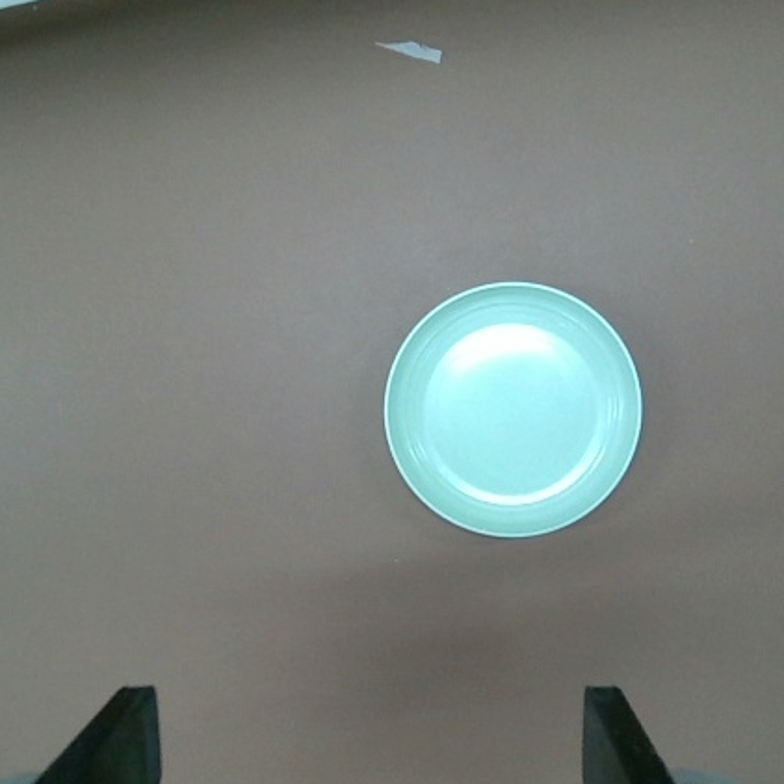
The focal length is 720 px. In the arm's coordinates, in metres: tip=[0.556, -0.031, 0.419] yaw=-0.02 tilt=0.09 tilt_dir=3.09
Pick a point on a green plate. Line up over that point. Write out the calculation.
Green plate: at (513, 409)
Where the gripper would land: (451, 463)
Offset right in the picture ≈ 0.050 m
Offset up in the picture ≈ 0.042 m
Picture right, in the arm's axes = (cos(yaw), sin(yaw)) = (cos(-0.02), sin(-0.02)) = (1.000, -0.020)
Picture up, in the arm's axes = (-sin(yaw), cos(yaw)) = (0.020, 1.000)
Move = offset right × picture right + offset up × picture up = 0.050 × (1.000, -0.020) + 0.042 × (0.020, 1.000) = (0.051, 0.041) m
New position = tip + move = (0.556, -0.031) + (0.051, 0.041) = (0.607, 0.010) m
Length of the move = √(0.051² + 0.041²) = 0.065 m
Lined up already (within 0.02 m)? 0.065 ≥ 0.02, so no
